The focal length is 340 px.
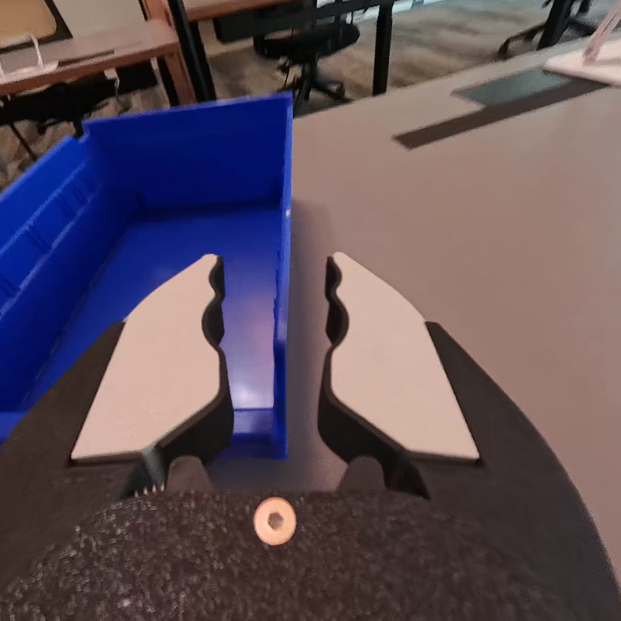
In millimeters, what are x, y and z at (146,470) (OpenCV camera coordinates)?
(-30, 29, 62)

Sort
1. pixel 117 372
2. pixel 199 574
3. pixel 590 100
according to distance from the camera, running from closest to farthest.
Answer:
1. pixel 199 574
2. pixel 117 372
3. pixel 590 100

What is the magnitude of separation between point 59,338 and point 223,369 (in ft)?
0.859

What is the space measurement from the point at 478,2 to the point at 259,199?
5378mm

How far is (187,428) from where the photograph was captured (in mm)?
66

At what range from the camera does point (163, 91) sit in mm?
2911

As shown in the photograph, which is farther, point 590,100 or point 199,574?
point 590,100

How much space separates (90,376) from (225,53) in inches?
186.36

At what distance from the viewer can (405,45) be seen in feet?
10.287

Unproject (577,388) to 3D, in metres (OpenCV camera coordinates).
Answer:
(0.154, 0.043, 0.226)

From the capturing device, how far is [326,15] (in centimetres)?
143.6

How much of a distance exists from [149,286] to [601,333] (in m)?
0.341

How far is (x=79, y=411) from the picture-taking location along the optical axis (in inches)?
2.61

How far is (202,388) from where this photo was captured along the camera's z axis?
2.90 inches

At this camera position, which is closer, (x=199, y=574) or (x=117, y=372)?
(x=199, y=574)

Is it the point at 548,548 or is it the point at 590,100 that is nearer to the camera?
the point at 548,548

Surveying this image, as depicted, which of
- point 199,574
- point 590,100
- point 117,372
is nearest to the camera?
point 199,574

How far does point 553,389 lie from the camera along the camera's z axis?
0.225 m

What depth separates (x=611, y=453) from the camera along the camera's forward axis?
0.662 ft

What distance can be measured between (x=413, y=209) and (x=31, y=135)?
360.9cm

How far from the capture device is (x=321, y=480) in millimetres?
195

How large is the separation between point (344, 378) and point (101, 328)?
261 mm

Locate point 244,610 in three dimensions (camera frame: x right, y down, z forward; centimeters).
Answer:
(-0.8, 3.6, 4.4)
